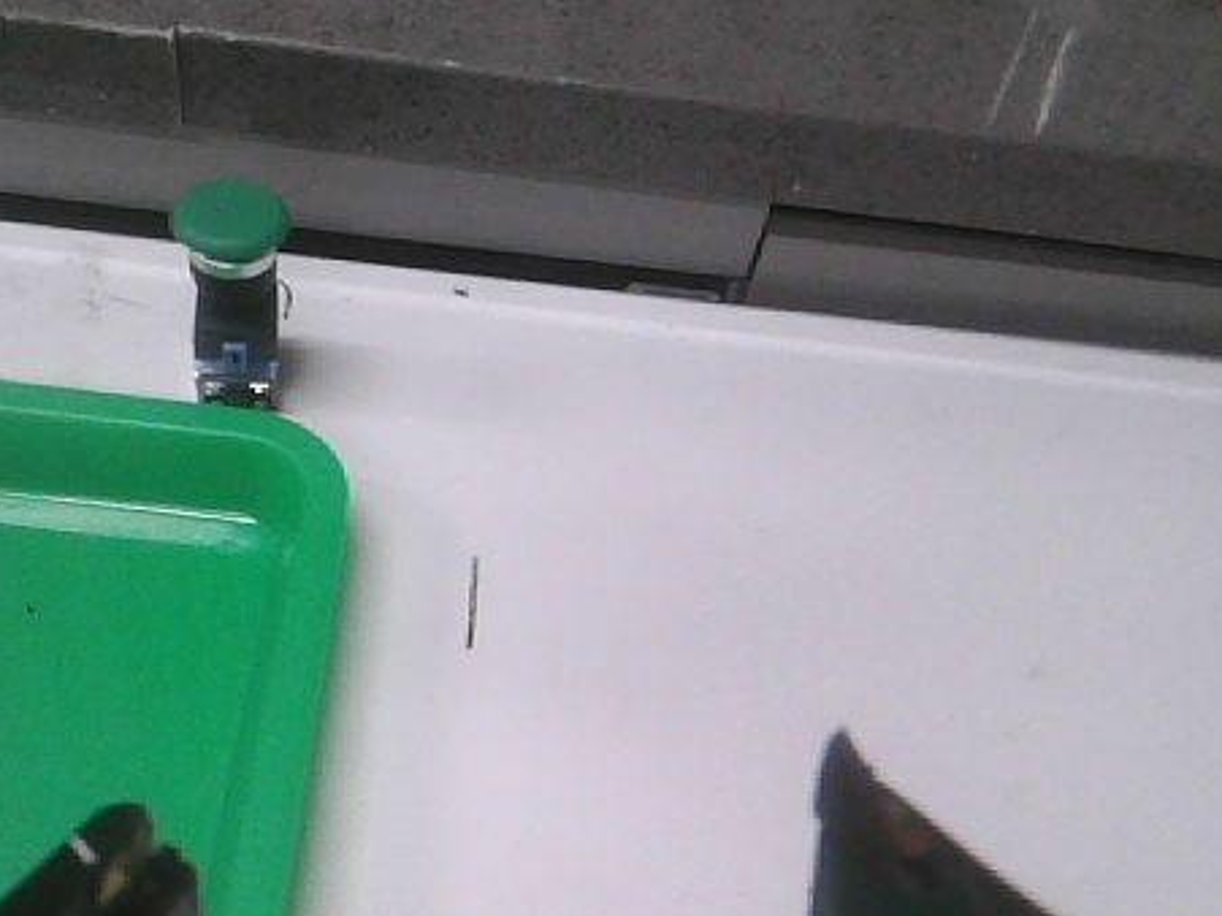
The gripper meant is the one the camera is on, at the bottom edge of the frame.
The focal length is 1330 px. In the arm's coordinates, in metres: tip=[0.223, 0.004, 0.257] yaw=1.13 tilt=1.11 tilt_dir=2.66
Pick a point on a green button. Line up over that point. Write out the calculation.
Green button: at (234, 220)
Where the gripper would land: below the image
Error right in the image: about -0.069 m
Error up in the image: about 0.316 m
Image right, in the arm's axes = (cos(yaw), sin(yaw)) = (cos(1.13), sin(1.13)) = (0.427, 0.904)
Image up, in the arm's axes = (-sin(yaw), cos(yaw)) = (-0.904, 0.427)
Move = error right * image right + error up * image up = -0.069 * (0.427, 0.904) + 0.316 * (-0.904, 0.427) = (-0.315, 0.073) m
Target = tip + move = (0.223, 0.004) + (-0.315, 0.073) = (-0.092, 0.077) m
Distance to move = sqrt((-0.315)^2 + 0.073^2) = 0.323 m
Lined up before moving (within 0.02 m)? 0.323 >= 0.02, so no
